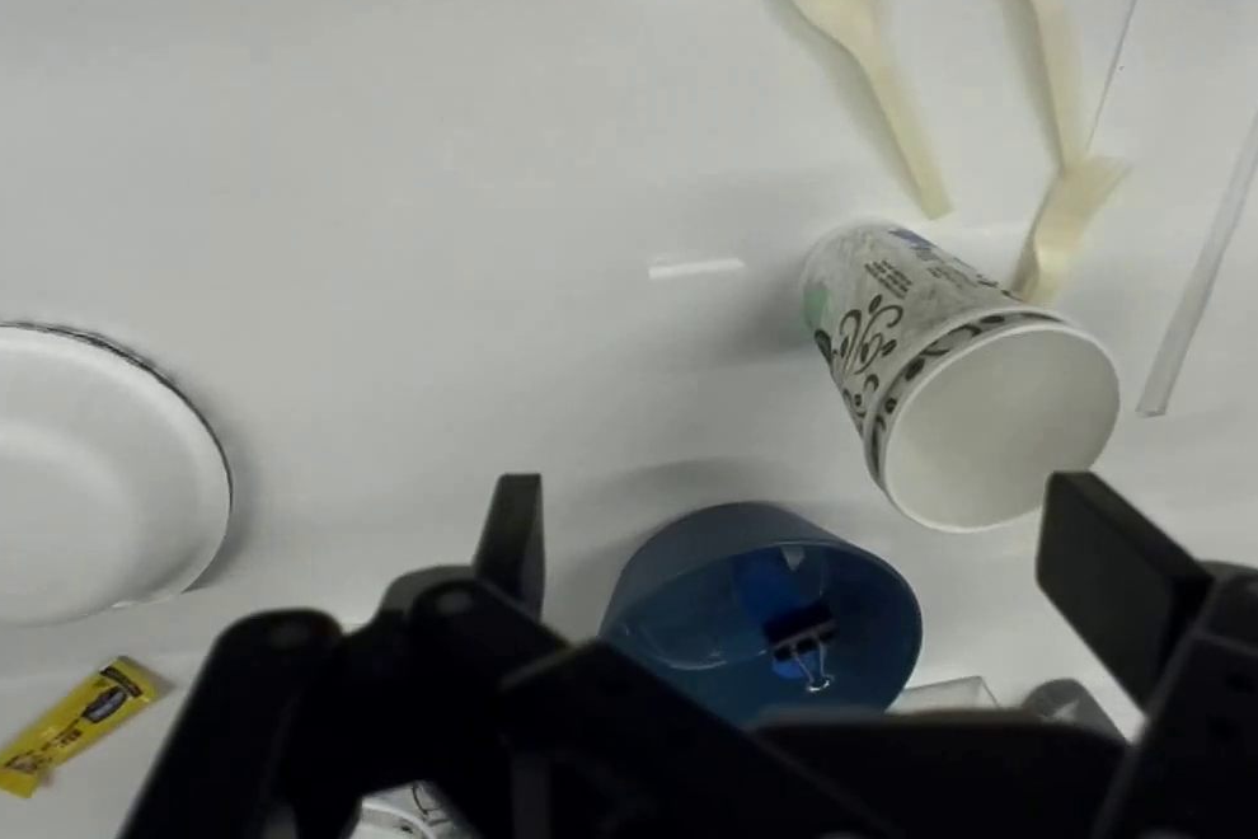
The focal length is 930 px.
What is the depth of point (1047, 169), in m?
0.41
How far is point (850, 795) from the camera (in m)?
0.08
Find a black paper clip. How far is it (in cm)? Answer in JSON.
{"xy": [799, 632], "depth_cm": 44.6}
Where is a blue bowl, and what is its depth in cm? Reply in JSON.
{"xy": [681, 567], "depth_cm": 41.6}
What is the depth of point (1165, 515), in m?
0.55
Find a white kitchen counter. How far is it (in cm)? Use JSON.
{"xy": [376, 205], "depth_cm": 36.5}
